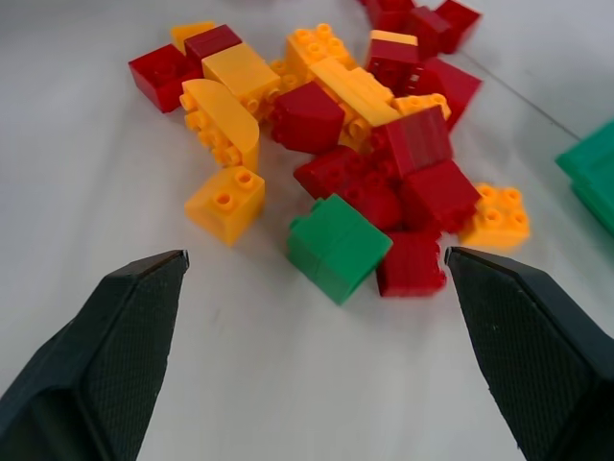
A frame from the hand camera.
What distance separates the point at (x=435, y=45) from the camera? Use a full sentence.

The range from the camera to the point at (x=435, y=45) is 10.5 in.

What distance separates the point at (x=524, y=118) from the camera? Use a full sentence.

The range from the camera to the point at (x=524, y=118) is 10.6 in.

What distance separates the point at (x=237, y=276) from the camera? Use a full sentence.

The range from the camera to the point at (x=237, y=276) is 7.6 in.

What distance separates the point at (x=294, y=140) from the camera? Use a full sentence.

The range from the camera to the point at (x=294, y=140) is 8.8 in.

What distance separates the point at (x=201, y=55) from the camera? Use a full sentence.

The range from the camera to the point at (x=201, y=55) is 8.7 in.

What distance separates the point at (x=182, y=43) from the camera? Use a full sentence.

The range from the camera to the point at (x=182, y=43) is 9.6 in.

